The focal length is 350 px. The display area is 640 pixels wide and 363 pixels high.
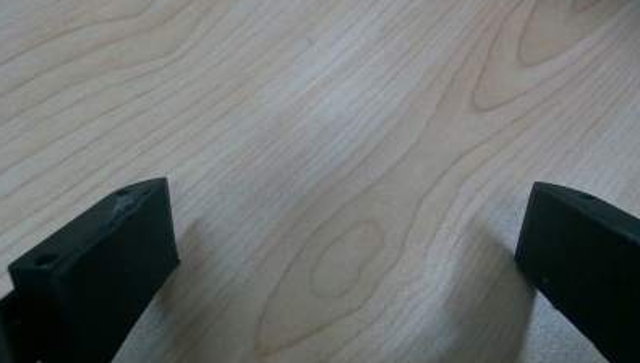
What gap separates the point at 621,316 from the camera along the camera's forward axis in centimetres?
6.2

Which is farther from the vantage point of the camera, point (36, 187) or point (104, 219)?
point (36, 187)

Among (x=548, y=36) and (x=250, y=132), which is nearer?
(x=250, y=132)

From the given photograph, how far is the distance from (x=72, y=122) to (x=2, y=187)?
2.7 cm

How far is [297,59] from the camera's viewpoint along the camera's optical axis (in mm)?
124

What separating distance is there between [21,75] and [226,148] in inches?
3.13

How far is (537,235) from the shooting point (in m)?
0.080

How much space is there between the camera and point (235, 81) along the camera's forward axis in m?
0.120

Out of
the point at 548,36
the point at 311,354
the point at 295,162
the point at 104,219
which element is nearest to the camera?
the point at 104,219

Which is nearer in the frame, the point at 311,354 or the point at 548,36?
the point at 311,354

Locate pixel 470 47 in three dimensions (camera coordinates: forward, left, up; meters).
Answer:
(0.129, -0.055, 0.049)

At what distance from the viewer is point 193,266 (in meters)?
0.093

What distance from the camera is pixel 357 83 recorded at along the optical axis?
12.0cm

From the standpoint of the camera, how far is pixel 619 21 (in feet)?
0.446

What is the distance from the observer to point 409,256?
9.6 cm

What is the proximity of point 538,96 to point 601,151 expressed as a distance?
26 millimetres

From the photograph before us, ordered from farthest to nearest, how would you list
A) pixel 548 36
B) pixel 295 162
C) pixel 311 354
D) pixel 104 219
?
1. pixel 548 36
2. pixel 295 162
3. pixel 311 354
4. pixel 104 219

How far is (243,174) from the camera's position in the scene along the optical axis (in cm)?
10.5

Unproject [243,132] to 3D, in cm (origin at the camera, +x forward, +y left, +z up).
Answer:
(11.1, 2.4, 1.6)

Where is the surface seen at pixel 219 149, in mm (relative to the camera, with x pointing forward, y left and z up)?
(108, 31, 10)

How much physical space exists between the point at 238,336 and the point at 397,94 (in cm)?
8.8

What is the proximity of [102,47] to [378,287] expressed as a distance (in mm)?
125

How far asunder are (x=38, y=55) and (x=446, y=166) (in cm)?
14.6
